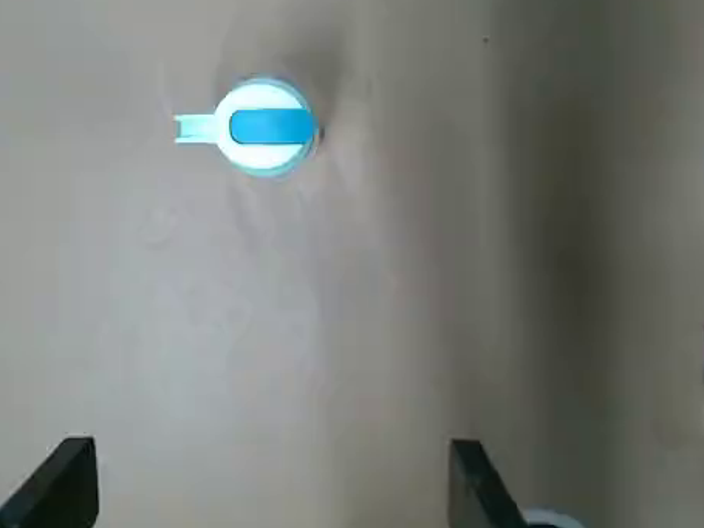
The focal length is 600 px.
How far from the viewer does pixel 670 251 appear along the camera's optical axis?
61.8cm

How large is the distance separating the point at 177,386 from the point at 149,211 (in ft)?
0.597

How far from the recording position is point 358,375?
621 mm

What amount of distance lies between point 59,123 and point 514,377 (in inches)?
20.36

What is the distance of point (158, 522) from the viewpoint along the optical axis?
2.095 feet

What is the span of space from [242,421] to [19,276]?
0.882 feet

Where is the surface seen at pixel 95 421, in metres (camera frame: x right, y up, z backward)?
(-0.269, -0.165, -0.610)

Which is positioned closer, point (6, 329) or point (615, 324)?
point (6, 329)

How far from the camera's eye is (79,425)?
61.0 cm

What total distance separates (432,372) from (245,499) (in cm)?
24.3

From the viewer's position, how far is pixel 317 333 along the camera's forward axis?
608 mm

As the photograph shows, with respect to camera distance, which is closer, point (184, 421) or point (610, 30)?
point (610, 30)

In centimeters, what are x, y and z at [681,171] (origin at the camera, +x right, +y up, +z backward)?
(31.9, 9.0, -60.2)

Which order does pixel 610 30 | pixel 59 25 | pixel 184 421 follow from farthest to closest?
pixel 184 421 → pixel 610 30 → pixel 59 25

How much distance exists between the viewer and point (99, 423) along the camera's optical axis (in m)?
0.611

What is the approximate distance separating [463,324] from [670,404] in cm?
24.0

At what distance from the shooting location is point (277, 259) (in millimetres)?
590

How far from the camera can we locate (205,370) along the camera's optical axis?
0.608m

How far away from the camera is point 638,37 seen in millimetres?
574

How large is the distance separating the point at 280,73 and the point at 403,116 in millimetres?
122

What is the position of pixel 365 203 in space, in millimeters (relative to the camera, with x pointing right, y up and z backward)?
(13, 59, -586)

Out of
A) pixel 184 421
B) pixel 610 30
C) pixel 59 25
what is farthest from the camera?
pixel 184 421

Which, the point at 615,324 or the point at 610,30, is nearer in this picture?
the point at 610,30
